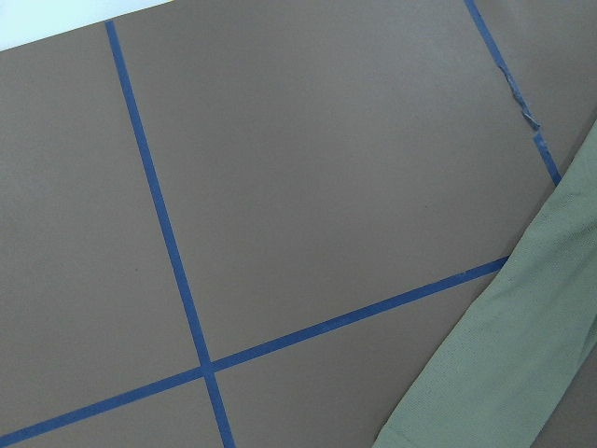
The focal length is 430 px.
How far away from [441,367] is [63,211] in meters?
0.40

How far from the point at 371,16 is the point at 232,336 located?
381 mm

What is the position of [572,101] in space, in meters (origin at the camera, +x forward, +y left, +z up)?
(0.472, -0.298, 0.137)

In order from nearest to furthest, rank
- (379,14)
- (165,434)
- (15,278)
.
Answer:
(165,434) → (15,278) → (379,14)

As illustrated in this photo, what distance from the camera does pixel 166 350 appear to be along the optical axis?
40.9 cm

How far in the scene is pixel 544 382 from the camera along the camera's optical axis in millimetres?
405

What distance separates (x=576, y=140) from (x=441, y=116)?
0.14m

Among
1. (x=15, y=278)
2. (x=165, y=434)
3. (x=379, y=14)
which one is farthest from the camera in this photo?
(x=379, y=14)

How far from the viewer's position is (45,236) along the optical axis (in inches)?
16.98

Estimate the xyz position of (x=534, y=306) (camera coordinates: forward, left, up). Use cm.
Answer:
(42.0, -22.9, -7.8)

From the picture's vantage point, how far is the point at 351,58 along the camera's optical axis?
48.0 cm

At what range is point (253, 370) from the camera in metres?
0.41

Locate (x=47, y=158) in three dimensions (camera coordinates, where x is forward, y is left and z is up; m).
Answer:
(0.450, 0.261, 0.071)

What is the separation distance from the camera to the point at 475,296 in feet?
1.39

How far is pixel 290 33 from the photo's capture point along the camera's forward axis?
19.12 inches

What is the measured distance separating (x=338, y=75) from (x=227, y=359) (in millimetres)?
318

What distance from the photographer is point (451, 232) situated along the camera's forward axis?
438 mm

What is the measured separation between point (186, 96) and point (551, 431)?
488mm

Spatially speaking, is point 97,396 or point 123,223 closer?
point 97,396

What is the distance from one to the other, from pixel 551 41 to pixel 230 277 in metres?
0.44

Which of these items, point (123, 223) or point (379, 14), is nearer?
point (123, 223)

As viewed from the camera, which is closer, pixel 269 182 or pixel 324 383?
pixel 324 383

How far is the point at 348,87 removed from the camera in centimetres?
47.2
